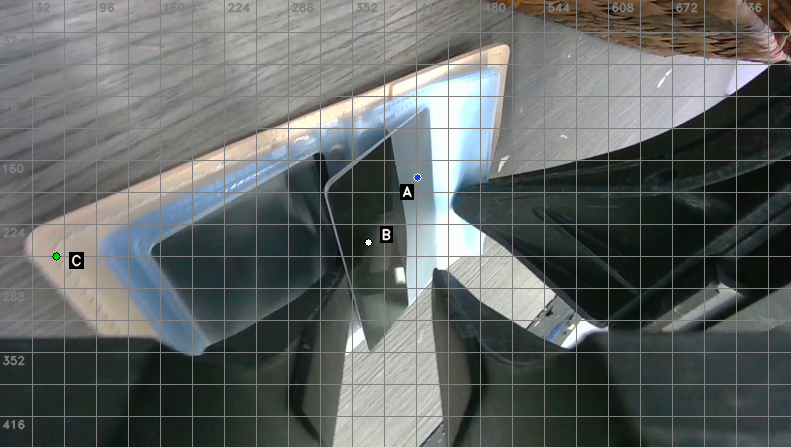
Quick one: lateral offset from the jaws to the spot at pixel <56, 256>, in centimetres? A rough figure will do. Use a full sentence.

The side-to-side move that centers the gripper on the spot at pixel <56, 256> is 7 centimetres to the left.

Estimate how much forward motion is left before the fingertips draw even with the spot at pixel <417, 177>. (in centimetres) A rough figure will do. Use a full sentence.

The gripper's remaining advance to be level with the spot at pixel <417, 177> is 3 centimetres.

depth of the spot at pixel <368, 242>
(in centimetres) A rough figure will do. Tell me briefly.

The spot at pixel <368, 242> sits 15 centimetres from the camera.

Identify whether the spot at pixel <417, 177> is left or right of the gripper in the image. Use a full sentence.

Relative to the end effector, the spot at pixel <417, 177> falls on the right.

